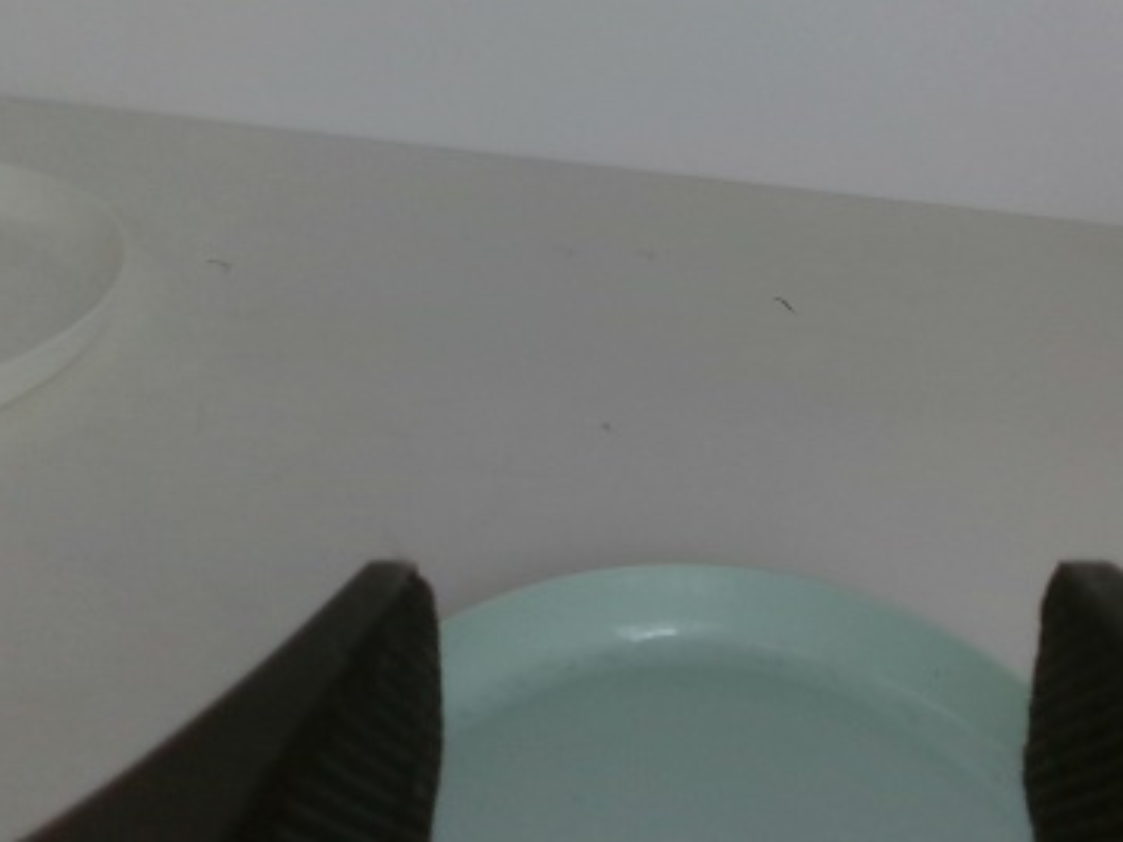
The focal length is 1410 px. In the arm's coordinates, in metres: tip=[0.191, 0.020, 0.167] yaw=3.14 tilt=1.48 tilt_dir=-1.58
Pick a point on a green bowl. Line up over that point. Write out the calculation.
Green bowl: pixel (736, 718)
Spot straight below the gripper: below the image
Error right in the image ≈ 0.024 m
Error up in the image ≈ 0.169 m
Image right, in the arm's axes = (cos(yaw), sin(yaw)) = (cos(3.14), sin(3.14)) = (-1.000, 0.002)
Image up, in the arm's axes = (-sin(yaw), cos(yaw)) = (-0.002, -1.000)
Move = error right * image right + error up * image up = 0.024 * (-1.000, 0.002) + 0.169 * (-0.002, -1.000) = (-0.024, -0.169) m
Target = tip + move = (0.191, 0.020) + (-0.024, -0.169) = (0.167, -0.149) m
Distance to move = sqrt((-0.024)^2 + (-0.169)^2) = 0.171 m
Lined up to begin with (within 0.02 m)? 0.171 >= 0.02, so no
